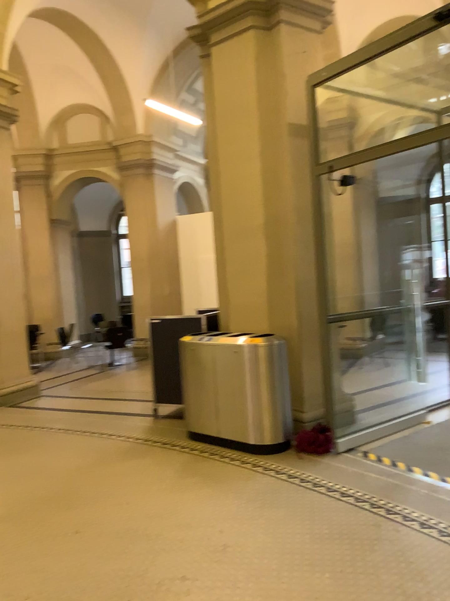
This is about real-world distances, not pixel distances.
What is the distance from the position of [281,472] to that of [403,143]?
2.69m

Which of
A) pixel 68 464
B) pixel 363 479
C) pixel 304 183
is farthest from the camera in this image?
pixel 304 183

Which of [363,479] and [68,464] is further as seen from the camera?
[68,464]

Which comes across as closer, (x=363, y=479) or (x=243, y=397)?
(x=363, y=479)

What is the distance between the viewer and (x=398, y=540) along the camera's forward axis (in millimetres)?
2854

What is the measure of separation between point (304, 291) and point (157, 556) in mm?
2712

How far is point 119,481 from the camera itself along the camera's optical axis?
396cm

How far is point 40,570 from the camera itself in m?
2.80

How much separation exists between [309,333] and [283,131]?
196cm

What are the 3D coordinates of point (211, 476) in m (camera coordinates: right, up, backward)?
(-0.12, -1.40, -3.93)

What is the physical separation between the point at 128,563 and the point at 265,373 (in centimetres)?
198

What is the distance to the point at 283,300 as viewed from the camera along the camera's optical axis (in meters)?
4.98

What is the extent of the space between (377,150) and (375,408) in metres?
2.46

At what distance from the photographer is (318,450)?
418 cm

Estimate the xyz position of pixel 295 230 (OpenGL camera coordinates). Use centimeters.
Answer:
(67, 66, -485)

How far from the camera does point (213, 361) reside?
462 cm

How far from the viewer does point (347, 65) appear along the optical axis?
4.06 metres

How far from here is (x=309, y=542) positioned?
2.88 metres

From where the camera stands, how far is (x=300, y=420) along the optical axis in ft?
15.8

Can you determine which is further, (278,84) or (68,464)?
(278,84)

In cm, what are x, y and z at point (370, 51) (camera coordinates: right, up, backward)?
(112, 192, -389)

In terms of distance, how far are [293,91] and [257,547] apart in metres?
3.97

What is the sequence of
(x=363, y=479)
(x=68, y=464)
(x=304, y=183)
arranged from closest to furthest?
(x=363, y=479), (x=68, y=464), (x=304, y=183)
